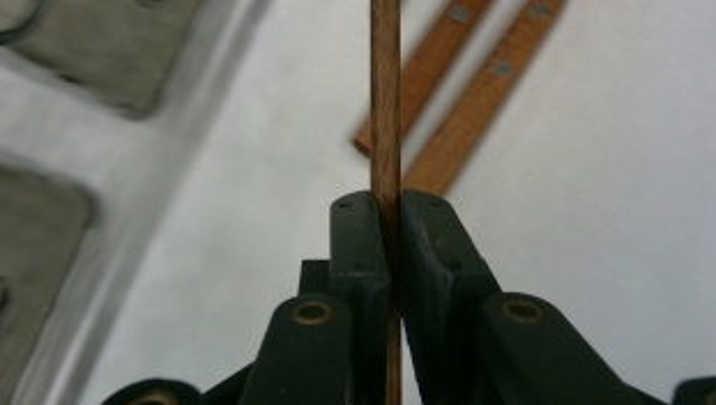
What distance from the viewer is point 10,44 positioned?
0.12 m

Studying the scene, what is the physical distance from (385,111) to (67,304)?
0.16 meters

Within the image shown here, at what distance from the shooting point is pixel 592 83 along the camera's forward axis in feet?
0.62

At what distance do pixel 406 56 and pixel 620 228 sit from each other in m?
0.10

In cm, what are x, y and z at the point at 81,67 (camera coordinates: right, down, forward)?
(-8.3, -4.0, 14.6)

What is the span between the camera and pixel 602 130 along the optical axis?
0.19m

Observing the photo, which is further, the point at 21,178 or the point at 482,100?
the point at 482,100

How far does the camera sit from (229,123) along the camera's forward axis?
7.60 inches

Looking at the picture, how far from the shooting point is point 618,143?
7.40 inches

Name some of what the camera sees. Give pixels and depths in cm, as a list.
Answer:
- chopstick (385,70): 8.9 cm

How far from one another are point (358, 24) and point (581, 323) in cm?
14.0

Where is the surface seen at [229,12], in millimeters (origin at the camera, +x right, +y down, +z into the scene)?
(-52, -76, 198)

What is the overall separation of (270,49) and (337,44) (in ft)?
0.09

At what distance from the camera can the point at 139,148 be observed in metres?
0.19

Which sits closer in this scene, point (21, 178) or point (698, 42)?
point (21, 178)

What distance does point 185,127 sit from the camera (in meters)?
0.19

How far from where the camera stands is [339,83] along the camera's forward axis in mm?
193
